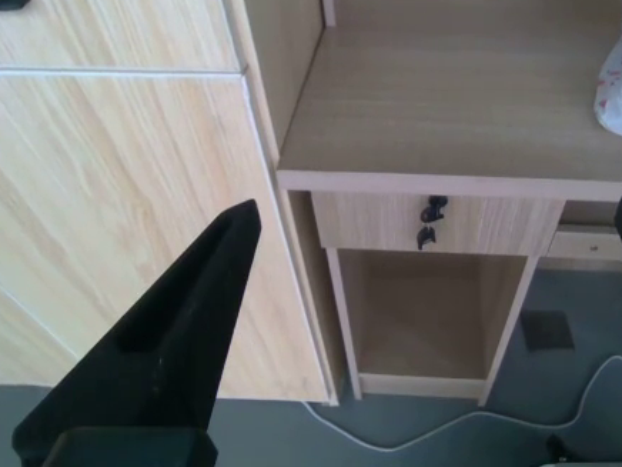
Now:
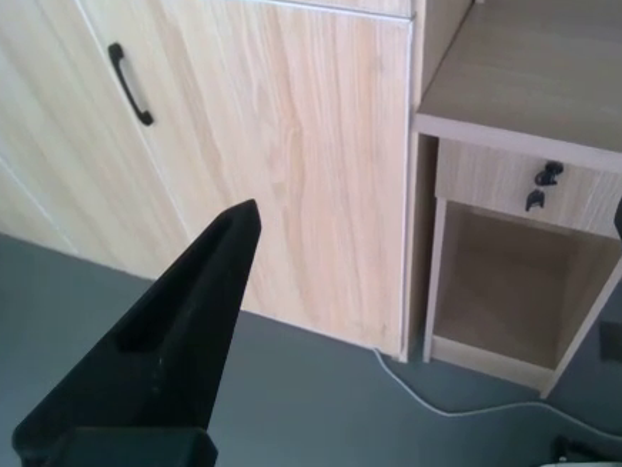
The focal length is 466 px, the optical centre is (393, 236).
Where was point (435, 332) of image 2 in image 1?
[361, 370]
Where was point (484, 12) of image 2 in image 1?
[338, 35]
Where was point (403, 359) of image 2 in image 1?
[333, 403]
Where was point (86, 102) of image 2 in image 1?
out of view
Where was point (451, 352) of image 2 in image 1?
[382, 384]
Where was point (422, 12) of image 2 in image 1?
[255, 62]
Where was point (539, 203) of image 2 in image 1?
[431, 239]
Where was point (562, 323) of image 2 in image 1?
[484, 330]
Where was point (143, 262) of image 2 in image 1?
[8, 371]
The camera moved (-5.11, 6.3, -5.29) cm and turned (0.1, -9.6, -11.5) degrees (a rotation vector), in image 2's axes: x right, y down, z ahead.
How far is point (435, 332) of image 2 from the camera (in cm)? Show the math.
In image 1: (361, 370)
Lens distortion: small
With the camera's turn undone = (361, 370) rotated by (-0.1, 9.6, 11.5) degrees = (413, 369)
Disparity in y = 369 - 332 = 37 px
Pixels from centre = 369 - 236 = 133 px
Depth = (focal length × move down - pixels from centre × move ahead) / disparity = (466 × 6.3 - 133 × (-5.29)) / 37 = (2935.8 - (-703.57)) / 37 = 3639.37 / 37 = 98.4 cm
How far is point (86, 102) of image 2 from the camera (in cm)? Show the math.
In image 1: out of view, so can't triangulate
Depth by eye ≈ 70.0 cm
